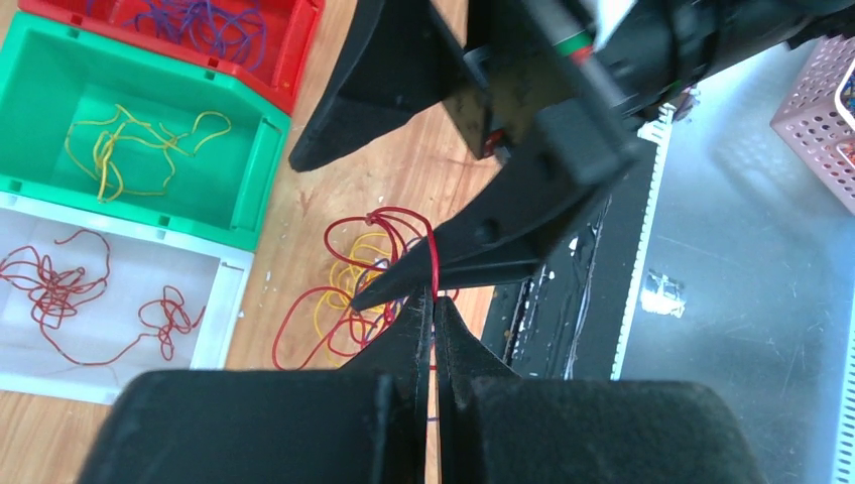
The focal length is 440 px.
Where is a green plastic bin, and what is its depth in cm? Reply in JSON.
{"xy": [73, 73], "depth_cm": 34.0}
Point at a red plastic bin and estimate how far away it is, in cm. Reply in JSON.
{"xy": [294, 24], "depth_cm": 37.2}
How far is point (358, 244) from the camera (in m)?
0.415
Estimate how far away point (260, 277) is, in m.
0.389
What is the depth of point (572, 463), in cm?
3.0
